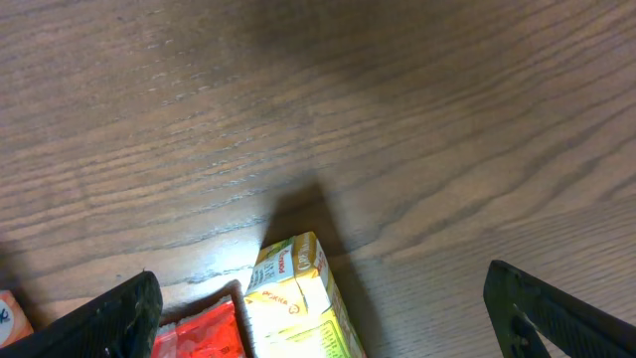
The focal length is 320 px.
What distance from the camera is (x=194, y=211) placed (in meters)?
0.198

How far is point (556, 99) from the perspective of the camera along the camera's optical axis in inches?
7.75

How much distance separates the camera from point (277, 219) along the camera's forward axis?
201 mm

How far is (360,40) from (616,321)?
16.9 centimetres

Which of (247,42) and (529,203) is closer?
(247,42)

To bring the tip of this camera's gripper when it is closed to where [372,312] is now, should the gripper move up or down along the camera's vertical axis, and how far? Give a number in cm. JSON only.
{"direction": "down", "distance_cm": 5.5}

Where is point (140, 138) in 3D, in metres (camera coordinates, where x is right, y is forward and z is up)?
(-0.104, 0.191, 0.023)

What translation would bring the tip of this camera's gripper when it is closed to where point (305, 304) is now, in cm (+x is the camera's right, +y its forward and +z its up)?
(-0.4, 5.5, -2.4)

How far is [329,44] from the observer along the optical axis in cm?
18.7

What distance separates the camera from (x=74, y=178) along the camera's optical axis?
19.3 centimetres

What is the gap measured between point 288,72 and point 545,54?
15.5 cm

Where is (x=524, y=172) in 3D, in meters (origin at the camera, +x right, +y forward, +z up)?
(0.133, 0.203, 0.003)

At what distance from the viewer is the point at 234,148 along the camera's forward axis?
0.194 meters

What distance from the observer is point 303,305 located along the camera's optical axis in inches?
5.91

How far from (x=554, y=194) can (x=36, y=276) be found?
33.3cm

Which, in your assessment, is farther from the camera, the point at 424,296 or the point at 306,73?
the point at 424,296

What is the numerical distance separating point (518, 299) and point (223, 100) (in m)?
0.169

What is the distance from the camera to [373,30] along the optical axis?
0.187 m

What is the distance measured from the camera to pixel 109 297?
0.248ft

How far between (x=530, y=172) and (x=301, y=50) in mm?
162

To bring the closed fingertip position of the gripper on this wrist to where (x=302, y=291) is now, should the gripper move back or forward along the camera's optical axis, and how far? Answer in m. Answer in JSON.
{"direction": "forward", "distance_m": 0.055}

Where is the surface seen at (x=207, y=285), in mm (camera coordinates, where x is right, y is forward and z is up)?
(-69, 206, -69)

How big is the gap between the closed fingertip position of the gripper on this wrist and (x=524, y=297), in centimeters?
5.4

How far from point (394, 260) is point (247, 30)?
0.544 feet
